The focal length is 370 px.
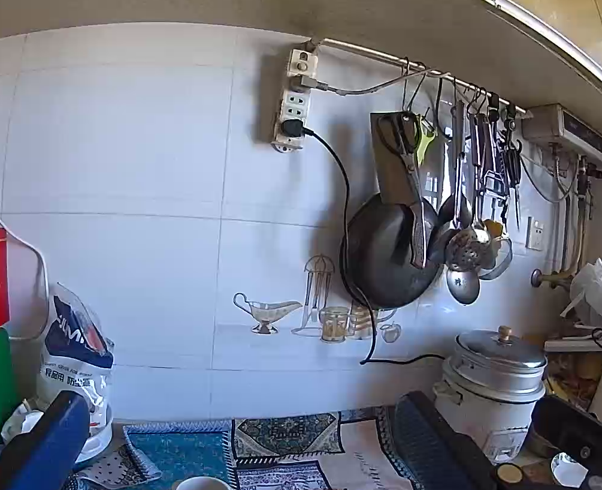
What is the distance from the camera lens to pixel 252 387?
0.700 meters

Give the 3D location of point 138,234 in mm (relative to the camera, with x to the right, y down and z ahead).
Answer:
(-287, -23, 611)

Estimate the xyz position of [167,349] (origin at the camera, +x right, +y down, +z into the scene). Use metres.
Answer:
(-0.251, 0.196, 0.645)

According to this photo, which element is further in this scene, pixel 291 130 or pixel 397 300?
pixel 397 300

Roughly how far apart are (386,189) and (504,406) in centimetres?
47.7

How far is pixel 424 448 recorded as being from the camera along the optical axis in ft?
0.308

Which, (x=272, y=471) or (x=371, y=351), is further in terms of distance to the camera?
(x=371, y=351)

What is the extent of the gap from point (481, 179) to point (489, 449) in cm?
54.3

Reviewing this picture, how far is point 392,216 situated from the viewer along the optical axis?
65.2 cm

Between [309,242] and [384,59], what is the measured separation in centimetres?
39.8

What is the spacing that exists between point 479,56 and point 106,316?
87.5cm

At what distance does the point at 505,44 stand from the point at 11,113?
0.920 metres

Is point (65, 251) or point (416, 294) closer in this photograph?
point (65, 251)

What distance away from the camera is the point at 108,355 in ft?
1.678

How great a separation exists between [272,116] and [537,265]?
0.810 meters

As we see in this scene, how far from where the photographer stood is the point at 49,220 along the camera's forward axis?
558 millimetres

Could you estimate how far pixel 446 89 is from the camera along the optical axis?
0.726m

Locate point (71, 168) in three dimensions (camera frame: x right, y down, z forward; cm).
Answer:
(-40.5, -15.1, 56.3)

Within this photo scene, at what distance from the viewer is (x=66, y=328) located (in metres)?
0.488

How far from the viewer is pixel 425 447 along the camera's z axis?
94 mm

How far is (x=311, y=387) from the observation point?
0.736 meters
